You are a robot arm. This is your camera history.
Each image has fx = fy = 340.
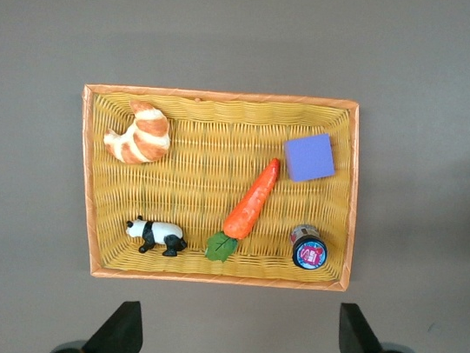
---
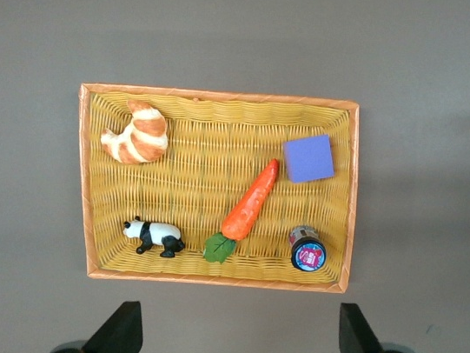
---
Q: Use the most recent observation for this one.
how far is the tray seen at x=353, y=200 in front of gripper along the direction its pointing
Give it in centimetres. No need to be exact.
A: 33 cm
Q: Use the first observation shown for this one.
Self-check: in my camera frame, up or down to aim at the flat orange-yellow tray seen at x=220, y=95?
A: up
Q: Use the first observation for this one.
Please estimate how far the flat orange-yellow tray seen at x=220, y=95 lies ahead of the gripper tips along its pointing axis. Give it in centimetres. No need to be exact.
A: 33 cm
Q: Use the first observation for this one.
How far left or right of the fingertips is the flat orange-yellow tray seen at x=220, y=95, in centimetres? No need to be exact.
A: 5 cm left
